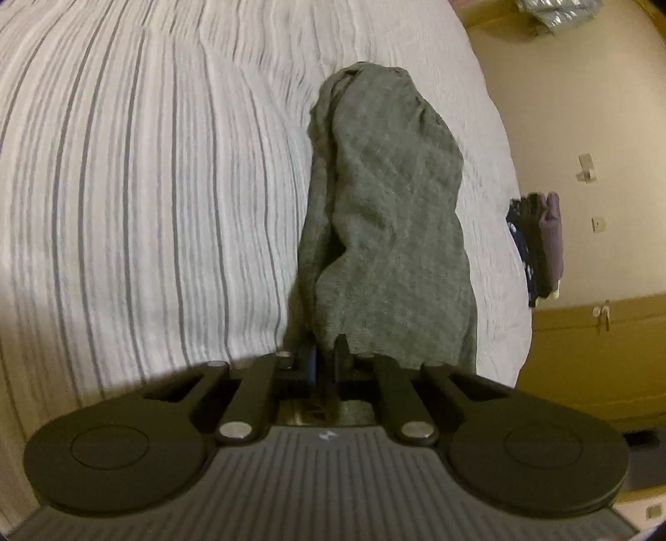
I need the actual distance from pixel (589, 287) to pixel (341, 364), not the on-screen one. Tell me briefly. Best guess: 220.0 centimeters.
Where in the image can you see the striped bed? If it isn't there, say not visible. (146, 187)
From where this photo was taken, how far away is pixel (371, 240)? Tell me briefly. 18.2 centimeters.
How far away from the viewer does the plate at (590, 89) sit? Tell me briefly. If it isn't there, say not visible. not visible
